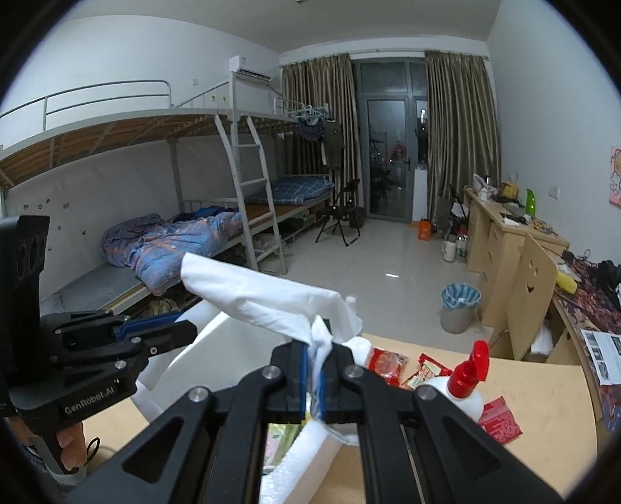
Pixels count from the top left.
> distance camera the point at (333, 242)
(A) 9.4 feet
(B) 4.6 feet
A
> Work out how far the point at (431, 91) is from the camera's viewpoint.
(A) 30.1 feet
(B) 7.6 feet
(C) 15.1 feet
B
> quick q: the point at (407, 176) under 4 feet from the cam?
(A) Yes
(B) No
B
